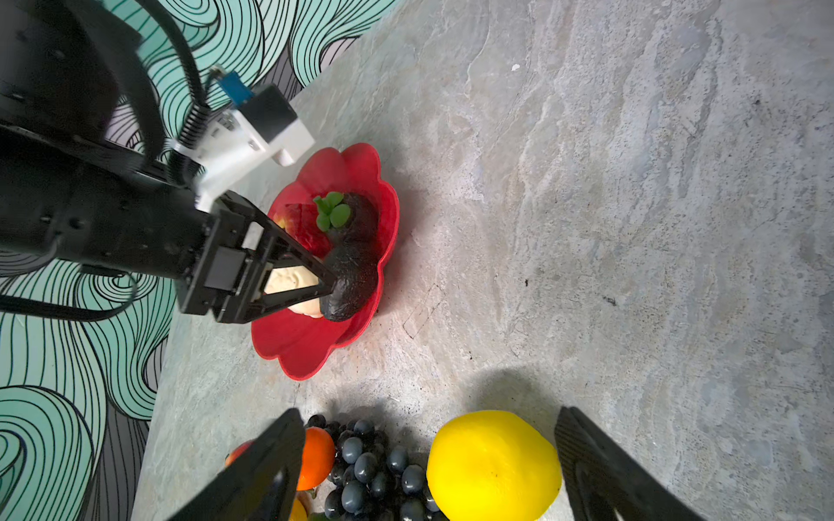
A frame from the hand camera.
the depth move for the dark bumpy avocado-like fruit at (352,259) to reach the lemon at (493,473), relative to the camera, is closer
versus the red flower-shaped fruit bowl at (296,339), the lemon in camera depth: closer
In the frame, the lemon relative to the red flower-shaped fruit bowl at (296,339) is on the right.
